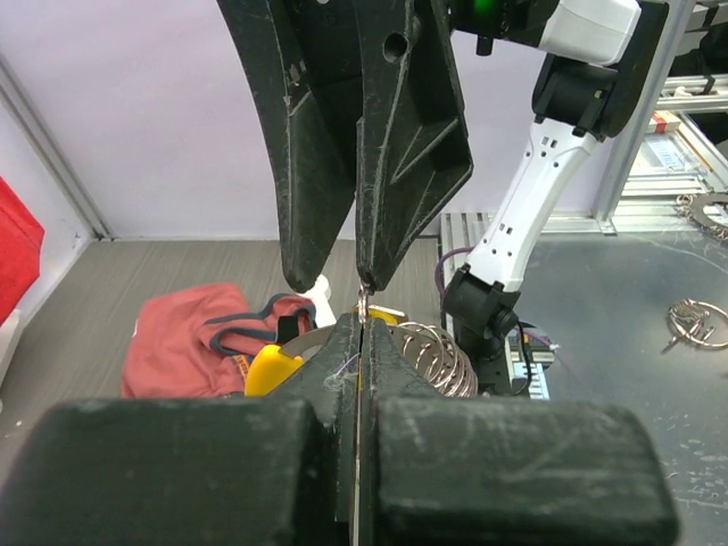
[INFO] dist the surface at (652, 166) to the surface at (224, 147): 0.854 metres
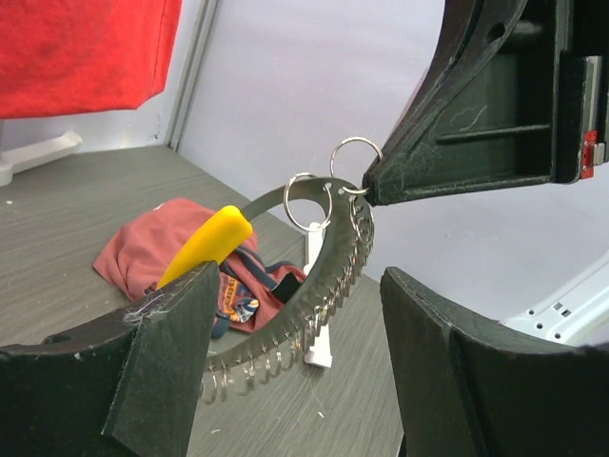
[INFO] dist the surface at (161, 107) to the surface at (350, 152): 0.440 metres
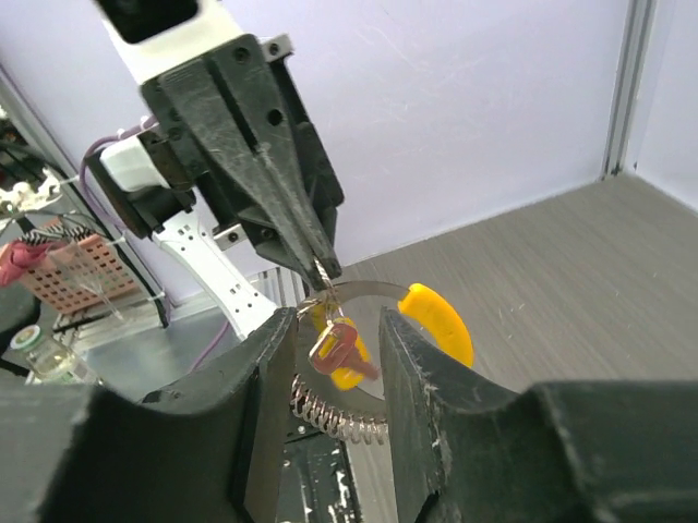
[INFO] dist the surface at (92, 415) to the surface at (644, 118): 1.039 metres
